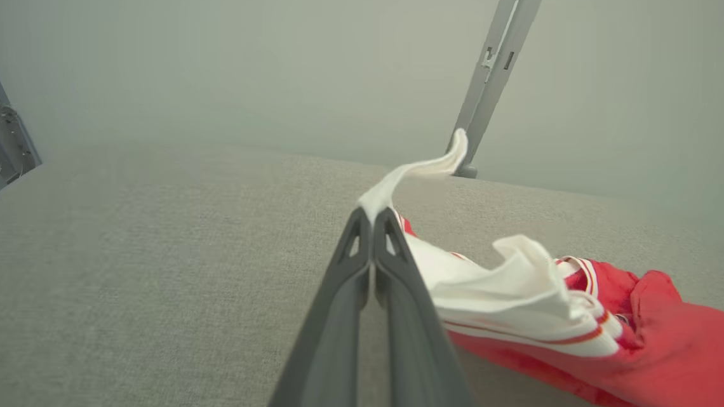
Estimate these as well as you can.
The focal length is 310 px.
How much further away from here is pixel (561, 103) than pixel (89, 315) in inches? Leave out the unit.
18.4
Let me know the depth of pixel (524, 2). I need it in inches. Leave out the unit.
21.7
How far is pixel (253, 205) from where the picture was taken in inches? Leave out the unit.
12.3
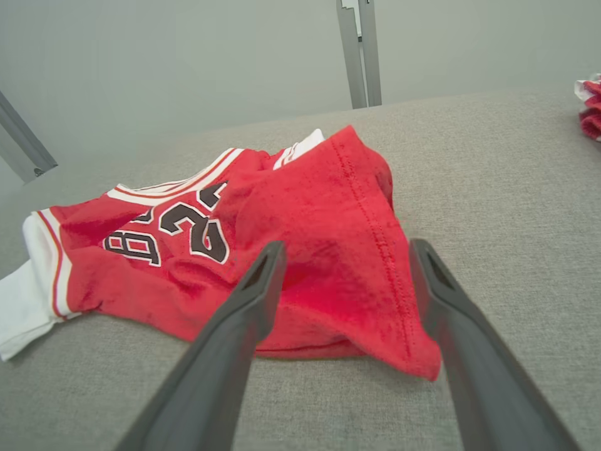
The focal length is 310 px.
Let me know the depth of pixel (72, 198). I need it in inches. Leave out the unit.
17.5
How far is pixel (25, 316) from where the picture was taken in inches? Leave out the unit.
11.0
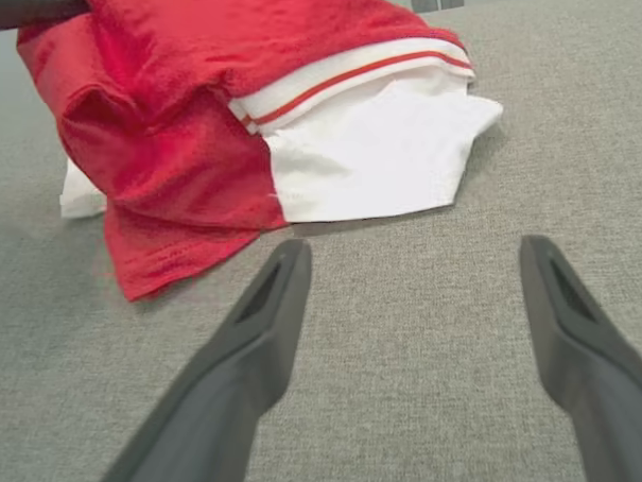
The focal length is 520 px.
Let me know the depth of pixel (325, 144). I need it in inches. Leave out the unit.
10.2
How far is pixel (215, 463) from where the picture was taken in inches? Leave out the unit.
2.8
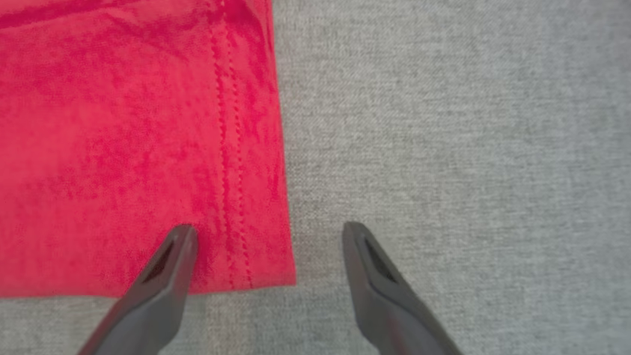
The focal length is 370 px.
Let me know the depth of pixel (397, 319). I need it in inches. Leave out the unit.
3.0
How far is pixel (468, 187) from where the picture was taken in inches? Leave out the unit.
4.9
